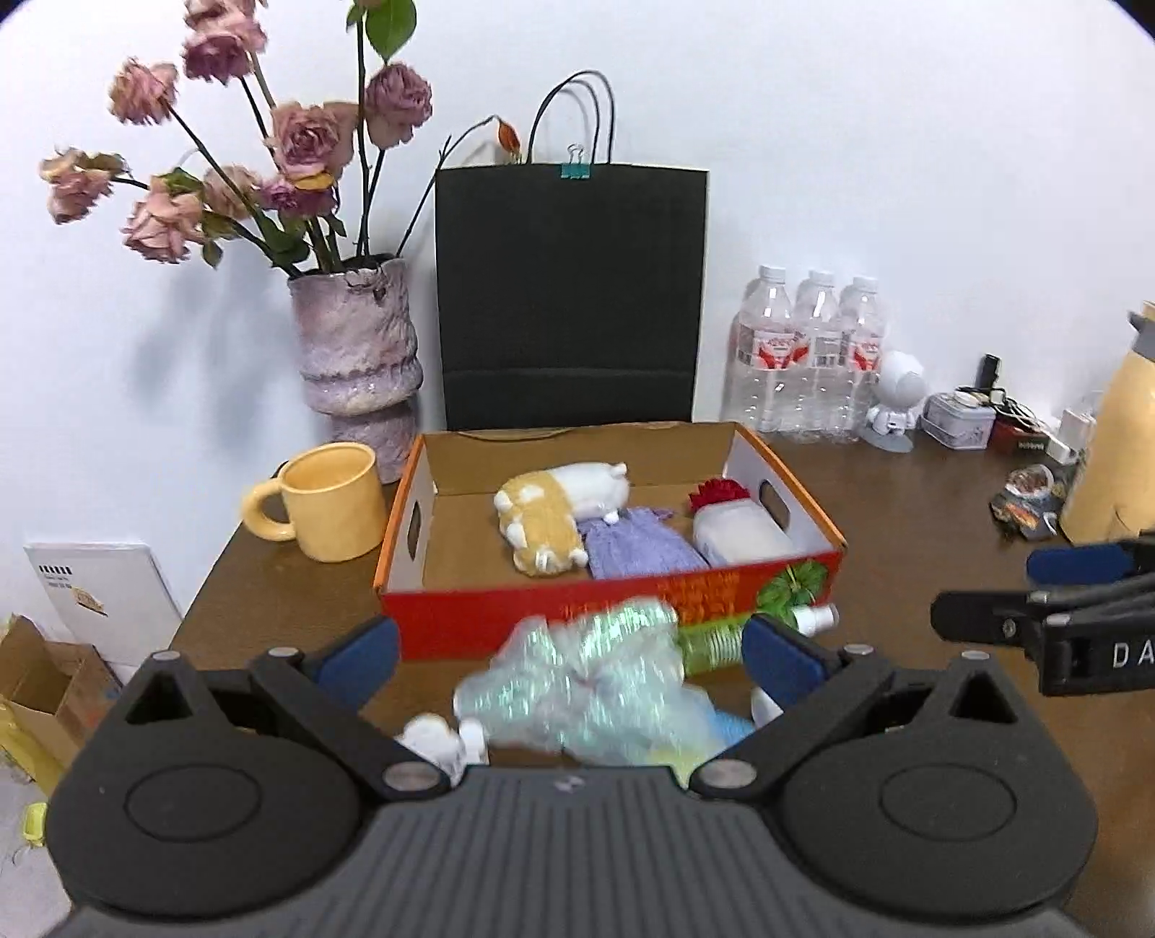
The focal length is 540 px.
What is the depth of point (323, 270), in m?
0.438
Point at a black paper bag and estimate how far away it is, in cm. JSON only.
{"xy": [571, 295], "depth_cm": 48.0}
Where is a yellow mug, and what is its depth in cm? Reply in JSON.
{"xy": [331, 501], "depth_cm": 42.2}
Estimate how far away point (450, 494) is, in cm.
54.1
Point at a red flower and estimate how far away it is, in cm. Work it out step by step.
Location: (718, 493)
Edges: (689, 500), (742, 486)
Apparent size = √((742 − 689)² + (500 − 486)²) = 55 px
Actual size ≈ 5.3 cm
Distance from the camera = focal length × actual size ÷ apparent size = 540 × 5.3 ÷ 55 = 52.0 cm
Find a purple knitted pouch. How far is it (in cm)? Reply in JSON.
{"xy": [634, 544], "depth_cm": 45.0}
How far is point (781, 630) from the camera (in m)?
0.120
